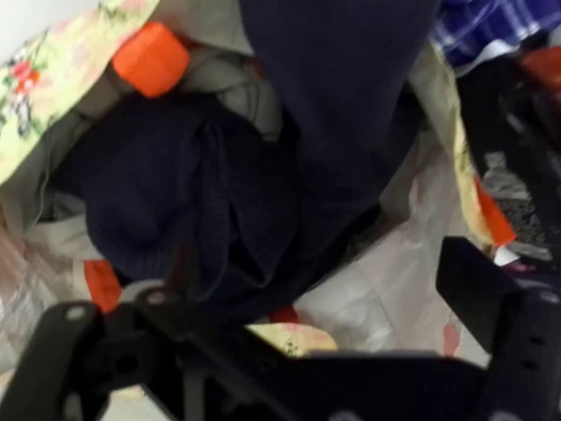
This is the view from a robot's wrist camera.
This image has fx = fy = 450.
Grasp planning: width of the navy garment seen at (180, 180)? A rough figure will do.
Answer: roughly 21 centimetres
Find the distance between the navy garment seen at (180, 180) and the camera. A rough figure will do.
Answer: About 38 centimetres from the camera.
